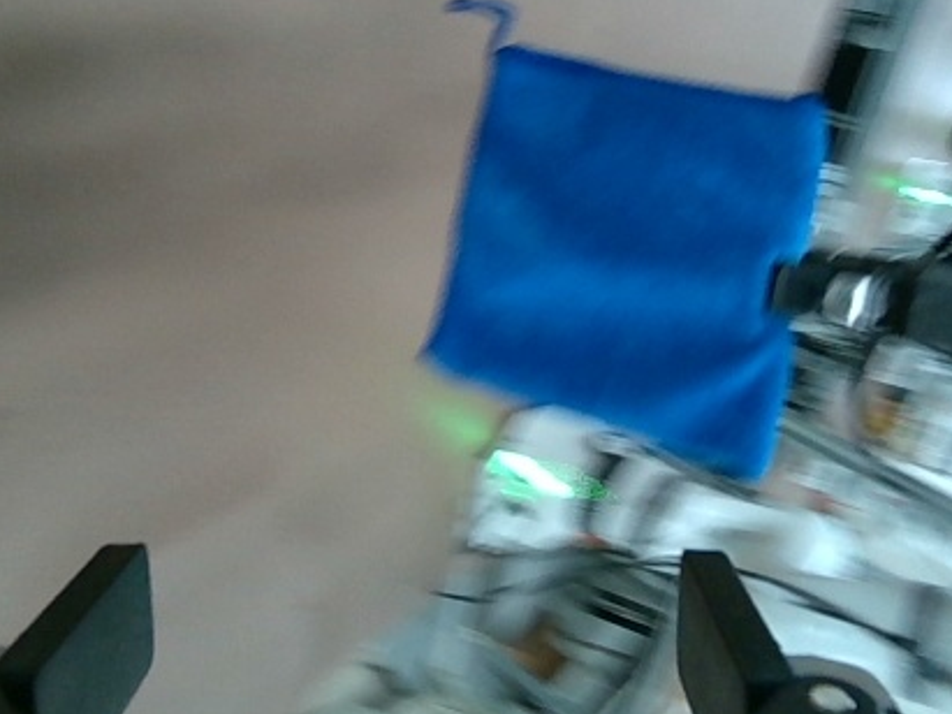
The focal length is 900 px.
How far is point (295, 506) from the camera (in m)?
0.82
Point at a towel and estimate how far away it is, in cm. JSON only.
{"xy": [631, 256], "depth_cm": 40.5}
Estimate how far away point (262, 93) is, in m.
0.60
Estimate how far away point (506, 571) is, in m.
1.26
